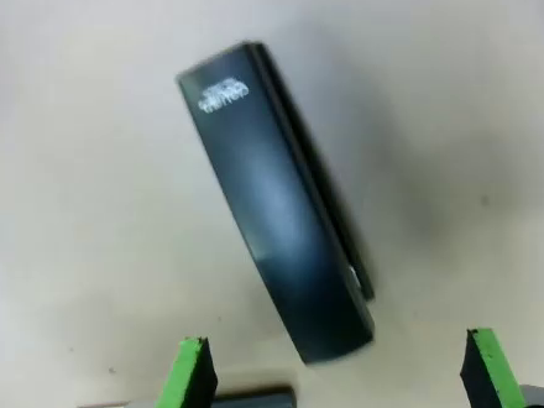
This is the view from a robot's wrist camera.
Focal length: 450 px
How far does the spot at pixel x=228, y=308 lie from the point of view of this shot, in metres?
Roughly 0.207 m from the viewpoint.
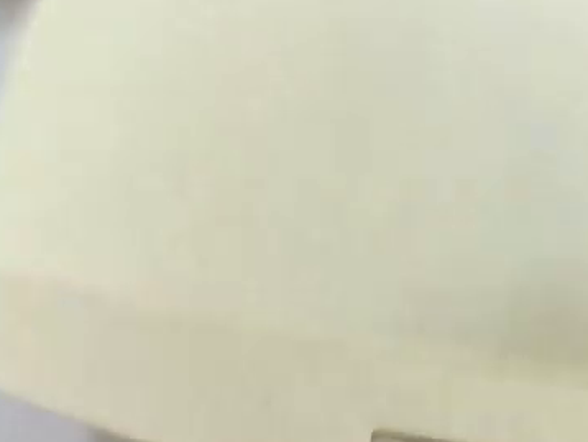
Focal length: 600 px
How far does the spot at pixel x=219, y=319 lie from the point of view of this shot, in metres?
Roughly 0.101 m from the viewpoint.
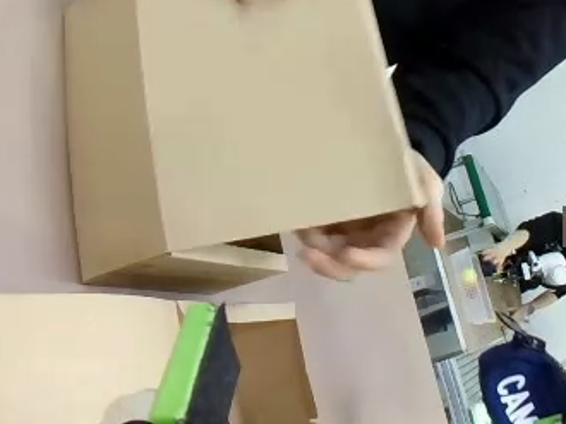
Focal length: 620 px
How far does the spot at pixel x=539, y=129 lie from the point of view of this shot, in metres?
Roughly 3.582 m from the viewpoint.
